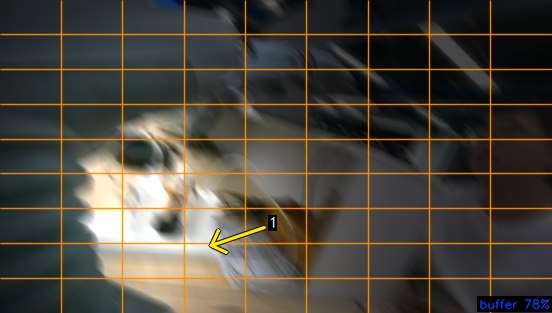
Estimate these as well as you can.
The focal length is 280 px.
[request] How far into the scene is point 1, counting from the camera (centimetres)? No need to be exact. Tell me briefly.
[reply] Point 1 sits about 45 centimeters away.
